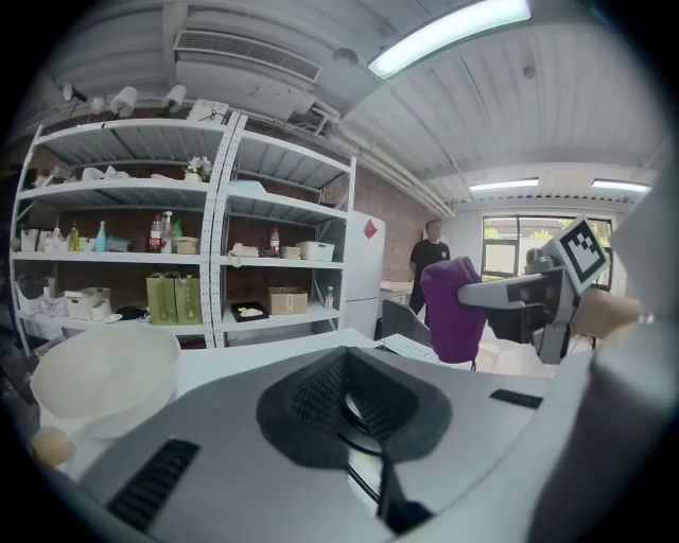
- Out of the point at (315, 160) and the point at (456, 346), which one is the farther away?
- the point at (315, 160)
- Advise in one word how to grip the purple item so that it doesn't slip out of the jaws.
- Firmly
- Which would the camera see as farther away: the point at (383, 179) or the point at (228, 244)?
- the point at (383, 179)
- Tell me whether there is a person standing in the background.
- Yes, a person in dark clothing is standing in the background.
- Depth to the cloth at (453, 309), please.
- 0.6 ft
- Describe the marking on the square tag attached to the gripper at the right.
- Black-and-white blocky marker pattern
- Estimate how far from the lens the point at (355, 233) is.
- 4.8 ft
